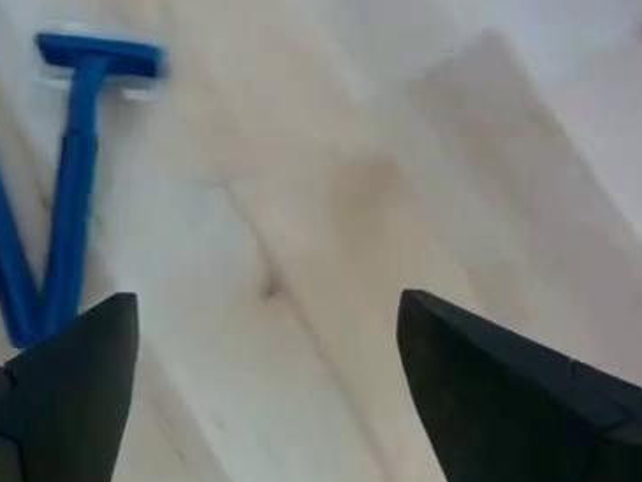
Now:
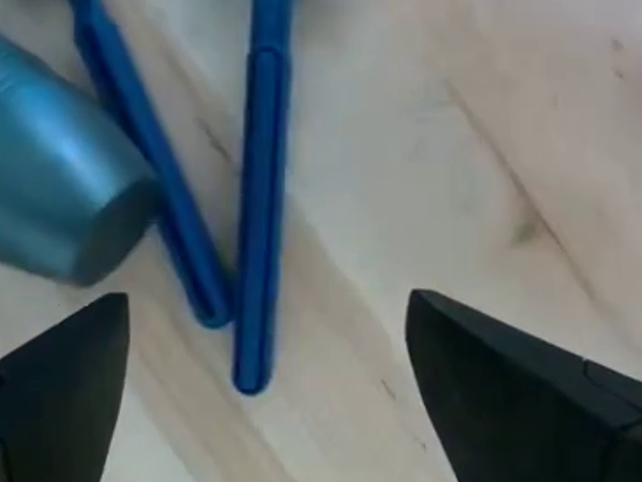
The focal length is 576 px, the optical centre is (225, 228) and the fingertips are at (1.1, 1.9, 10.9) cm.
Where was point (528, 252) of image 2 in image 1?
[272, 304]
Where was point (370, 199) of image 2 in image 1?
[156, 255]
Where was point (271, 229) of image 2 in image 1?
[72, 268]
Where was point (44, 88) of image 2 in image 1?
out of view
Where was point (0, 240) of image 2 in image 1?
out of view
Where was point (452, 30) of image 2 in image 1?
[224, 133]
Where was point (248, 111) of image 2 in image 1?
[59, 175]
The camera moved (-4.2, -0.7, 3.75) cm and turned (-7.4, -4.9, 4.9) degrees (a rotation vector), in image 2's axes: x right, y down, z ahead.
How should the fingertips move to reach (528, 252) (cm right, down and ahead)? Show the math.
Match in image 1: (272, 304)
Lens distortion: small
With the camera's turn undone = (272, 304) rotated by (7.4, 4.9, -4.9) degrees = (325, 223)
Disparity in x = 325 - 528 = -203 px
Pixels from centre = 325 - 225 = 100 px
Depth = (focal length * move right - pixels from centre * move ahead) / disparity = (576 * (-4.2) - 100 * 3.75) / (-203) = (-2419.2 - 375) / (-203) = -2794.2 / (-203) = 13.8 cm
Right of the camera = (x - centre x) * depth / focal length = (528 - 225) * 13.8 / 576 = 7.3 cm
Down from the camera = (y - centre y) * depth / focal length = (252 - 228) * 13.8 / 576 = 0.6 cm
From the fingertips = (right, down, depth) - fingertips = (7.3, 0.6, 13.8) - (1.1, 1.9, 10.9) = (6.2, -1.3, 2.9) cm
If I closed now, would that point be between the fingertips? no
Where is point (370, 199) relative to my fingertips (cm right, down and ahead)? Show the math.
Match in image 1: (156, 255)
Lens distortion: small
With the camera's turn undone = (156, 255) rotated by (7.4, 4.9, -4.9) degrees = (205, 184)
Disparity in x = 205 - 370 = -165 px
Pixels from centre = 205 - 225 = -20 px
Depth = (focal length * move right - pixels from centre * move ahead) / disparity = (576 * (-4.2) - (-20) * 3.75) / (-165) = (-2419.2 - (-75)) / (-165) = -2344.2 / (-165) = 14.2 cm
Right of the camera = (x - centre x) * depth / focal length = (370 - 225) * 14.2 / 576 = 3.6 cm
Down from the camera = (y - centre y) * depth / focal length = (199 - 228) * 14.2 / 576 = -0.7 cm
From the fingertips = (right, down, depth) - fingertips = (3.6, -0.7, 14.2) - (1.1, 1.9, 10.9) = (2.5, -2.6, 3.3) cm
If I closed now, would that point be between the fingertips? no
